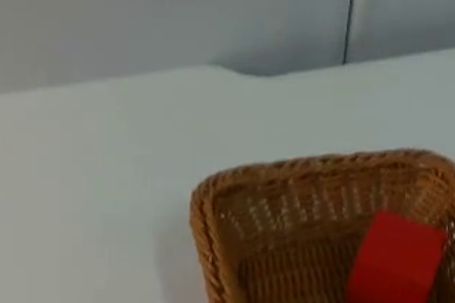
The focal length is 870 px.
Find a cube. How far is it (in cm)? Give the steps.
Location: (398, 256)
Endpoints: (355, 257), (432, 284)
Size in the image = sqrt((432 - 355)^2 + (284 - 257)^2) = 82 px
Real size: about 4.8 cm
Depth = focal length * real size / size in the image = 870 * 4.8 / 82 = 50.9 cm
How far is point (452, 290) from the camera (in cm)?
57.1
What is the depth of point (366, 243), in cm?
53.9
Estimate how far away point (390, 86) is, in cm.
75.6
